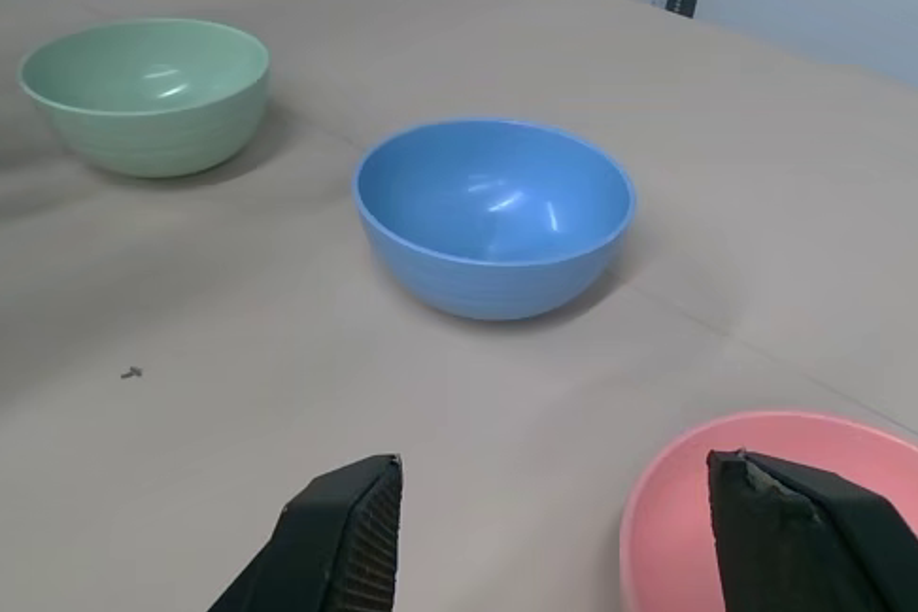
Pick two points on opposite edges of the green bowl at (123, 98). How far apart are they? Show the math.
Real size: about 12.4 cm
Opposite edges: (34, 98), (265, 98)
Size in pixels = 265 - 34 = 231 px
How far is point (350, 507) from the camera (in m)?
0.08
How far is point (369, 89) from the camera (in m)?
0.52
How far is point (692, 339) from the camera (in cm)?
36.8
